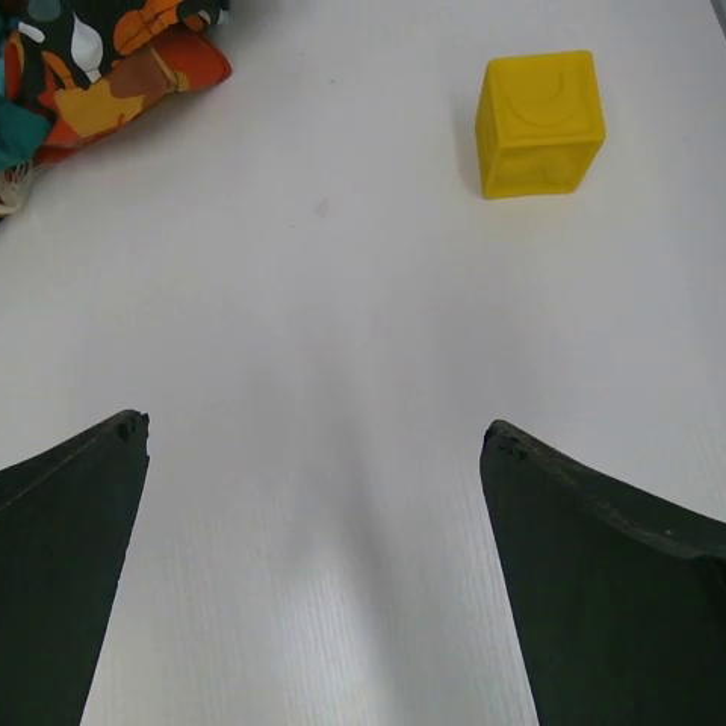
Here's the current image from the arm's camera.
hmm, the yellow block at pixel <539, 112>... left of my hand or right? right
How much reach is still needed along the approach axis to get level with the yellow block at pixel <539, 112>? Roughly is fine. 0.21 m
